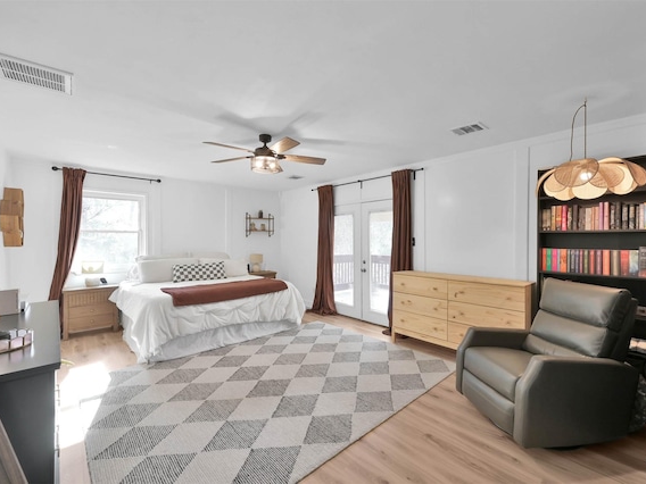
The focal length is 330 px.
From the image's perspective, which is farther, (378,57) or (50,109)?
(50,109)

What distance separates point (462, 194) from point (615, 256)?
167 centimetres

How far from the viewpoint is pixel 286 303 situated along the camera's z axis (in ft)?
15.3

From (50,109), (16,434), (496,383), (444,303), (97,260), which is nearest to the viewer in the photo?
(16,434)

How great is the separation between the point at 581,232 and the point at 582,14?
213 centimetres

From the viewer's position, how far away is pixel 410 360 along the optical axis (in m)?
3.58

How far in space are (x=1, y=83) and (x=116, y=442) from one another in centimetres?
253

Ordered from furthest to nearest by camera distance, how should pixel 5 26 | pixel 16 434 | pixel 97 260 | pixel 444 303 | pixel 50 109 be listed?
pixel 97 260, pixel 444 303, pixel 50 109, pixel 5 26, pixel 16 434

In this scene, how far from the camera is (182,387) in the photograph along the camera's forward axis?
2986 mm

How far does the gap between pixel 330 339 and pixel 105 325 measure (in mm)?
3226

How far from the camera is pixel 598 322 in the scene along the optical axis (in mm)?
2229

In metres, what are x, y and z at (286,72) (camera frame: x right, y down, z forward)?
(-0.23, -1.09, 2.12)

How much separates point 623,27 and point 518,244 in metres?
2.30

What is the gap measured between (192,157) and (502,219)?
3816mm

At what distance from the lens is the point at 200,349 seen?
154 inches

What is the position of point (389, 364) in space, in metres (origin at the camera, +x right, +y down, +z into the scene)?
(0.71, 1.30, 3.49)

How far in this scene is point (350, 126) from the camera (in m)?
3.08

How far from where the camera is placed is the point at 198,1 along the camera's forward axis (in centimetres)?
153

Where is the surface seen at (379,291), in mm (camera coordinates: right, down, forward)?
(881, 770, 5093)

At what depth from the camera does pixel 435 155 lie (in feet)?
13.4

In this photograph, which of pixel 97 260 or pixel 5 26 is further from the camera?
pixel 97 260

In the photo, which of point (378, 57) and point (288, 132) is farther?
point (288, 132)

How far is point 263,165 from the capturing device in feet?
10.4
